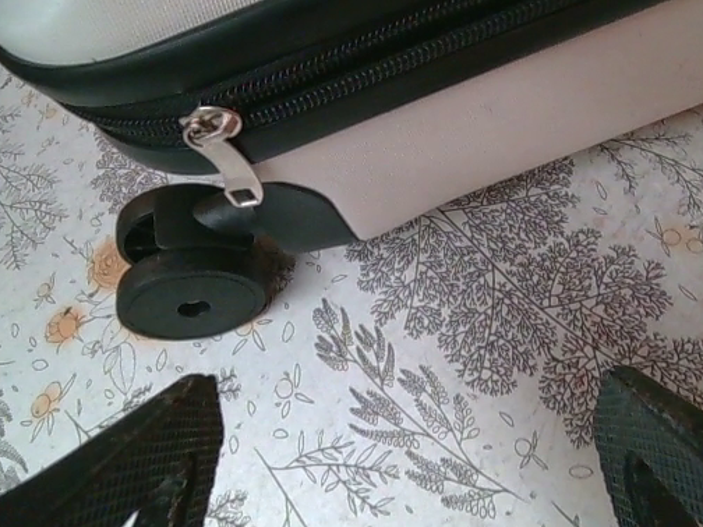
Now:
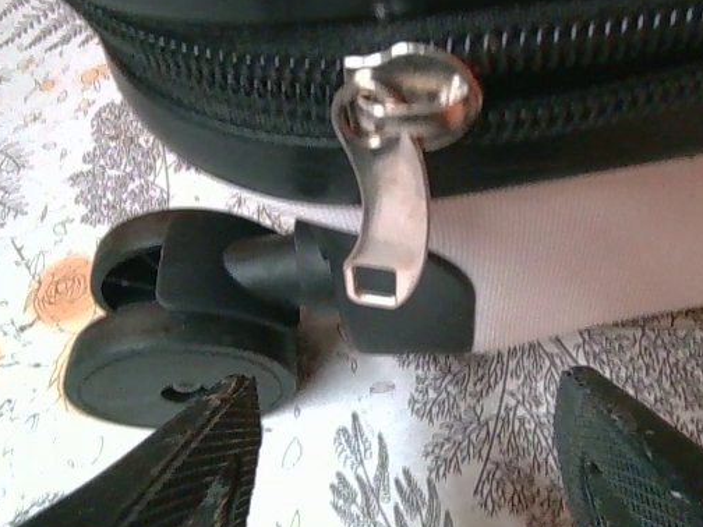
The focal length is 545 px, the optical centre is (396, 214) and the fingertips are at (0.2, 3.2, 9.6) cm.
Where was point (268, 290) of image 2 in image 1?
[226, 226]
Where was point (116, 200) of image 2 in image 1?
[130, 191]
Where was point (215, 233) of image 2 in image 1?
[184, 198]
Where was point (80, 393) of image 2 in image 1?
[130, 321]
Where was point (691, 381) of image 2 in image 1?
[538, 229]
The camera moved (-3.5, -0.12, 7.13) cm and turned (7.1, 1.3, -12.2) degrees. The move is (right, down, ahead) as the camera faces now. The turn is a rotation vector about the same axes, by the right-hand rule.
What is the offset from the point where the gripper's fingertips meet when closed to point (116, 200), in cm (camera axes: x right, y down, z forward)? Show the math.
In image 1: (130, 191)
Lens distortion: small
Without the rotation = (130, 191) rotated by (-7.1, -1.3, 12.2) degrees = (120, 201)
Shift in x = 120 - 116 = 4 px, too small to triangulate
Depth by eye ≈ 22.9 cm
Right of the camera = (x - centre x) · depth / focal length = (116 - 396) · 22.9 / 545 = -11.8 cm
Down from the camera = (y - centre y) · depth / focal length = (200 - 214) · 22.9 / 545 = -0.6 cm
Offset = (right, down, depth) - fingertips = (-11.8, -0.6, 22.9) - (0.2, 3.2, 9.6) = (-12.0, -3.8, 13.3) cm
Between the fingers? no
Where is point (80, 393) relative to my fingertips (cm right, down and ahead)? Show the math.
In image 1: (130, 321)
Lens distortion: small
Without the rotation = (130, 321) rotated by (-7.1, -1.3, 12.2) degrees = (83, 331)
Shift in y = 331 - 393 = -62 px
Pixels from centre = 331 - 214 = 117 px
Depth = (focal length · move down - pixels from centre · move ahead) / shift = (545 · (-0.12) - 117 · 7.13) / (-62) = (-65.4 - 834.21) / (-62) = -899.61 / (-62) = 14.5 cm
Right of the camera = (x - centre x) · depth / focal length = (80 - 396) · 14.5 / 545 = -8.4 cm
Down from the camera = (y - centre y) · depth / focal length = (393 - 214) · 14.5 / 545 = 4.8 cm
Offset = (right, down, depth) - fingertips = (-8.4, 4.8, 14.5) - (0.2, 3.2, 9.6) = (-8.6, 1.6, 4.9) cm
Between the fingers? no
